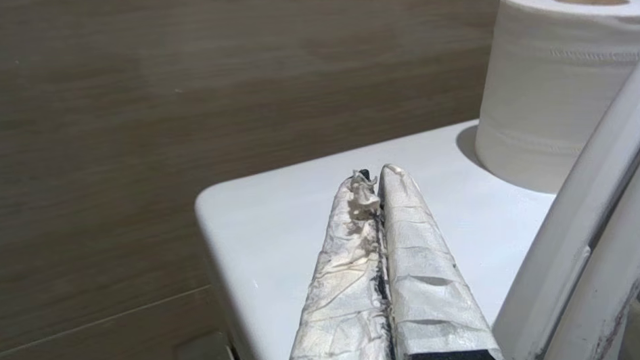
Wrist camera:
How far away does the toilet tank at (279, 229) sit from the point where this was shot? It's roughly 23.8 centimetres from the lens.
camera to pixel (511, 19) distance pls Roughly 24.8 centimetres from the viewpoint.
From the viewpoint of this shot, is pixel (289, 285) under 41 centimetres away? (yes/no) yes
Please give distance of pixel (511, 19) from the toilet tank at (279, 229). The distance is about 17.3 centimetres.
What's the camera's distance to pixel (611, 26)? 21.3 centimetres from the camera.
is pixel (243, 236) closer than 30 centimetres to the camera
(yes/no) yes
